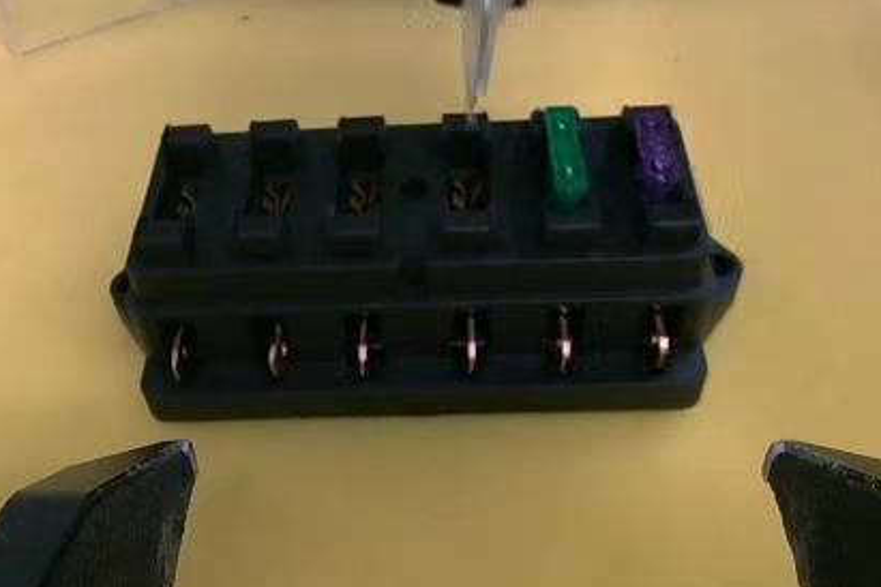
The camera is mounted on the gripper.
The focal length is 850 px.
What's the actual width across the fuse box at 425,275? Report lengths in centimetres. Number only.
5.0
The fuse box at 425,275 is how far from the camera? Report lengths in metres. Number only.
0.128
